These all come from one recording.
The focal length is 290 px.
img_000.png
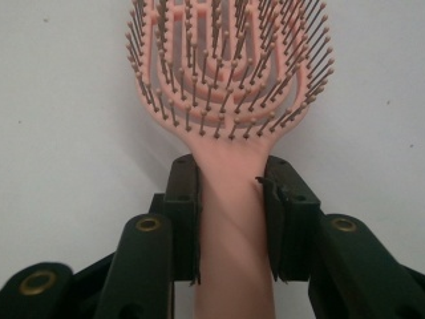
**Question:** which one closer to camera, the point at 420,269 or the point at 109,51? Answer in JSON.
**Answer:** {"value": "point at 420,269"}

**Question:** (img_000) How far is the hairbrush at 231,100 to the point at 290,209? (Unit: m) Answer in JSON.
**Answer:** {"value_m": 0.040}

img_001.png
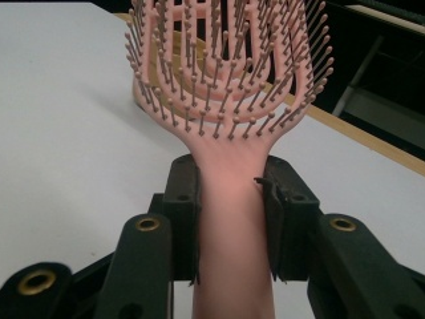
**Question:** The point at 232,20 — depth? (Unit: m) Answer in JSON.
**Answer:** {"value_m": 0.107}

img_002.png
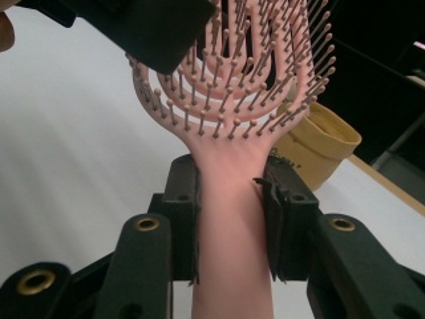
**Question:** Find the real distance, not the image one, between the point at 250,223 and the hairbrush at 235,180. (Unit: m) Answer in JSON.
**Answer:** {"value_m": 0.014}

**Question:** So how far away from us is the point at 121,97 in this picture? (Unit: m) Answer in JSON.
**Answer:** {"value_m": 0.305}

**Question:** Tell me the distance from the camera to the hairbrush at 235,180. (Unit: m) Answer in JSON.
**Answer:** {"value_m": 0.089}

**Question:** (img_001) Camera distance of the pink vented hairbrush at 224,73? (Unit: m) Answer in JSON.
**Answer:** {"value_m": 0.097}

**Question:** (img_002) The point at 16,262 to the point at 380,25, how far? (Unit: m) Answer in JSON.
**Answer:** {"value_m": 1.677}

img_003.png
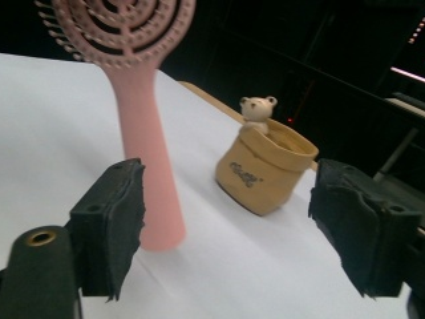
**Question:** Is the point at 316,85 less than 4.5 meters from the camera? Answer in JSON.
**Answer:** {"value": true}

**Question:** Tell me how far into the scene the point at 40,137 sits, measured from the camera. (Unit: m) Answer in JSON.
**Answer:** {"value_m": 0.276}

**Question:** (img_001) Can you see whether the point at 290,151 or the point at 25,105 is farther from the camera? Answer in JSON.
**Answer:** {"value": "point at 290,151"}

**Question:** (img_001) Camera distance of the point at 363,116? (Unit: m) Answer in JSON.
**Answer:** {"value_m": 1.583}

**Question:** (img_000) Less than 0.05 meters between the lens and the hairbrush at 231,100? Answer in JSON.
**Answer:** {"value": false}

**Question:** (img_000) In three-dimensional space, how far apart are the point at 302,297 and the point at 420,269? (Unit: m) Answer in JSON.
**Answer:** {"value_m": 0.054}

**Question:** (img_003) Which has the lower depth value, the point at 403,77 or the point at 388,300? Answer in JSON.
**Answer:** {"value": "point at 388,300"}

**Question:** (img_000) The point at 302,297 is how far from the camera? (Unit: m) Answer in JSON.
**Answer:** {"value_m": 0.105}

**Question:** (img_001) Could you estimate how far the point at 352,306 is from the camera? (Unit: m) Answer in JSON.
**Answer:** {"value_m": 0.051}

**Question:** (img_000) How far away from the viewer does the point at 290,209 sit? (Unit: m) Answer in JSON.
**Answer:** {"value_m": 0.071}

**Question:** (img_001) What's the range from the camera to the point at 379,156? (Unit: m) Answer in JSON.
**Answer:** {"value_m": 0.377}

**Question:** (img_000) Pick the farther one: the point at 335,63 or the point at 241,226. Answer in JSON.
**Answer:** {"value": "point at 335,63"}

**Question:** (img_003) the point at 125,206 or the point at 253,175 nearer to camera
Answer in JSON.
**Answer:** {"value": "point at 125,206"}

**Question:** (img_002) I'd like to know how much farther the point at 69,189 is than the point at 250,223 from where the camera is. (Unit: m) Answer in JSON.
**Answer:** {"value_m": 0.102}

